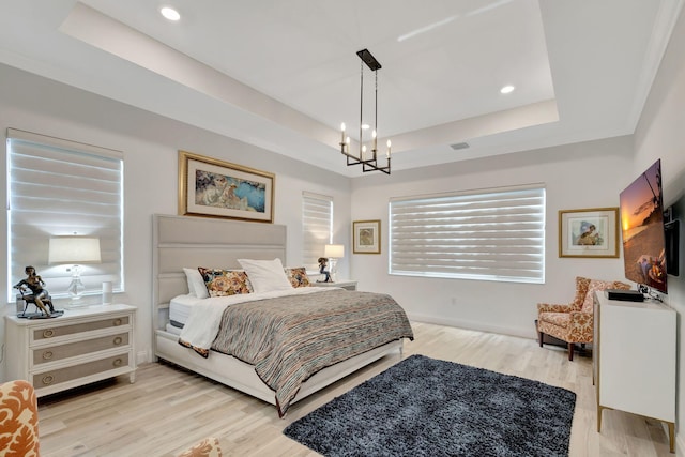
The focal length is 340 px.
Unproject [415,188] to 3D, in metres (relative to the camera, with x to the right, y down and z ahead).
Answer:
(1.25, -0.68, 5.86)

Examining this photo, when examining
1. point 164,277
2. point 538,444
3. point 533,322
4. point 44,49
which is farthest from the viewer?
point 533,322

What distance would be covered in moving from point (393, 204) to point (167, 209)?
3.70 metres

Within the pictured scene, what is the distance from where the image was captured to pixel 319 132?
4727mm

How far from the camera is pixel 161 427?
236cm

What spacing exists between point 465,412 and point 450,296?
294 centimetres

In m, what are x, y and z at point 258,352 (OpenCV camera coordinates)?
(-0.65, 0.97, 2.67)

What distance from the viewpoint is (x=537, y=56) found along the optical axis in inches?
121

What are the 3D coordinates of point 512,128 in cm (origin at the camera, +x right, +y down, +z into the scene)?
(209, -122, 422)

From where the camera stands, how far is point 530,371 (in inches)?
136

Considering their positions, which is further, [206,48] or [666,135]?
[206,48]

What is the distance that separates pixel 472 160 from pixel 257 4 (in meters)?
3.90

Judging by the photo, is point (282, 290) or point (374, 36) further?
point (282, 290)

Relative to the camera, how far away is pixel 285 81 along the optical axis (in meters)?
3.60

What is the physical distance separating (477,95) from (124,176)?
3888 millimetres

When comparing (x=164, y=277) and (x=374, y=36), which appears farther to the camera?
(x=164, y=277)

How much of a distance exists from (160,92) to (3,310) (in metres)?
2.26

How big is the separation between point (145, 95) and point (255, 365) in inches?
111

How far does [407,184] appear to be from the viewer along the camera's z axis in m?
5.97

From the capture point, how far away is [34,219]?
2.93 meters

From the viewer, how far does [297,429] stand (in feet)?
7.64

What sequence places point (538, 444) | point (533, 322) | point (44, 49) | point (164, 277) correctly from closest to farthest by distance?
1. point (538, 444)
2. point (44, 49)
3. point (164, 277)
4. point (533, 322)

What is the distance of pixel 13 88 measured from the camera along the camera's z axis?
2.81 metres
